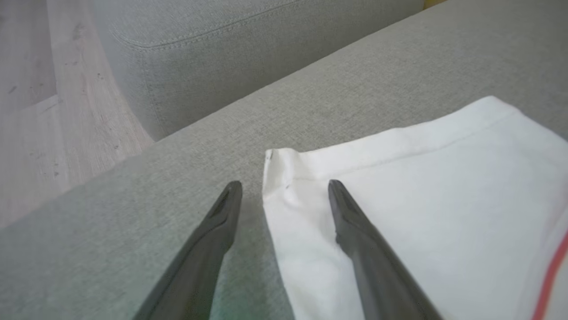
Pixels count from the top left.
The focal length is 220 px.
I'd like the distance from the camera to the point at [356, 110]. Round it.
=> 14 centimetres
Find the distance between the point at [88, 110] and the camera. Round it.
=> 63 centimetres
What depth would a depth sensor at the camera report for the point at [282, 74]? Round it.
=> 32 centimetres
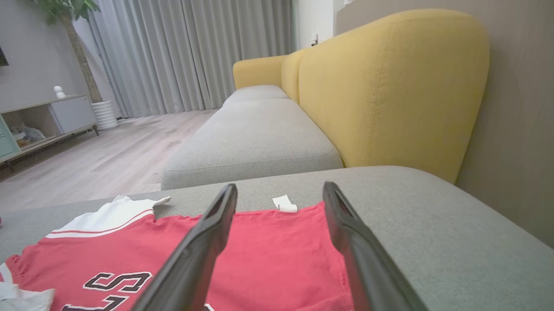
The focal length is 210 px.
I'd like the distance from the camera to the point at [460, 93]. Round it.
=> 48 centimetres
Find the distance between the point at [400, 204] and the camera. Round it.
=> 32 centimetres
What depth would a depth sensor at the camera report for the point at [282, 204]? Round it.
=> 33 centimetres
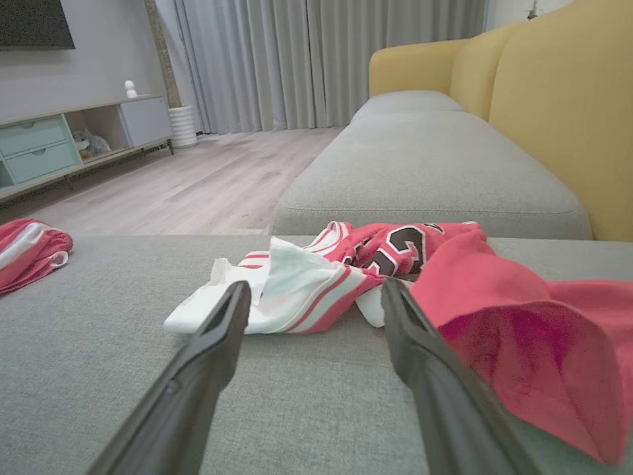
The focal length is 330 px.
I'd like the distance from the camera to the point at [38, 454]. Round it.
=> 16 centimetres
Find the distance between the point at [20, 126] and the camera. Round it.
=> 173 centimetres
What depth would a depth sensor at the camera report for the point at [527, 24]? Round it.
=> 112 centimetres
